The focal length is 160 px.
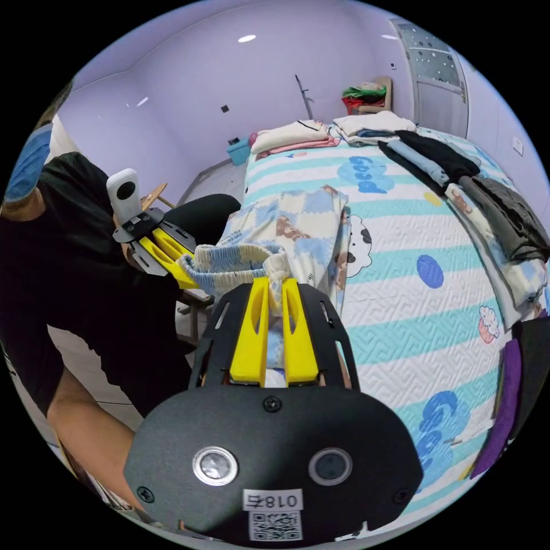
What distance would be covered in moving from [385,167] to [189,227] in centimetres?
74.9

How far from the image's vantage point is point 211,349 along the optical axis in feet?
0.229

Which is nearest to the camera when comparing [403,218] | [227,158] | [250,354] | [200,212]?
[250,354]

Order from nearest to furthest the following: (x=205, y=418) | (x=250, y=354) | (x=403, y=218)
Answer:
(x=205, y=418)
(x=250, y=354)
(x=403, y=218)

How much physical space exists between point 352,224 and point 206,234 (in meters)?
0.453

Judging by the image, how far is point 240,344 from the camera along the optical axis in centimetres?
7.2

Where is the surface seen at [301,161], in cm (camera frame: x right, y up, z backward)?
(10.4, 48.9, -55.2)

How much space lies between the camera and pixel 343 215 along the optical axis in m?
0.378

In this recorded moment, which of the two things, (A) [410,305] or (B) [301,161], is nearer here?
(A) [410,305]

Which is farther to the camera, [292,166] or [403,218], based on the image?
[292,166]

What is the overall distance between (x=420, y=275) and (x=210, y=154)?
132.02 inches

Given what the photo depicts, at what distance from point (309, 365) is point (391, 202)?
506 millimetres

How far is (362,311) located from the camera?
27.8 cm

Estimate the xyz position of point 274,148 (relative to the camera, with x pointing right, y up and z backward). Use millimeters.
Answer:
(-10, 647, -639)

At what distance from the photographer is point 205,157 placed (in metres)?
2.299

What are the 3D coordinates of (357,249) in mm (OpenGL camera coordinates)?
(184, 72, -337)

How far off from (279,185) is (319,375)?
589mm

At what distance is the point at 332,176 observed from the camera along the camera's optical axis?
473mm

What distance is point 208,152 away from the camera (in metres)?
2.203

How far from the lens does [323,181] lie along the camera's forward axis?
0.471 meters

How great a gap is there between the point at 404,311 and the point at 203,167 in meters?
3.541

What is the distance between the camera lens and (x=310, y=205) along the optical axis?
395 millimetres
